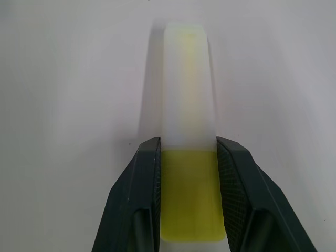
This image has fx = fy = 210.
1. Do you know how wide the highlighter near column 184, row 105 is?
2.4 cm
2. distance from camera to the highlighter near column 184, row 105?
9.7 cm
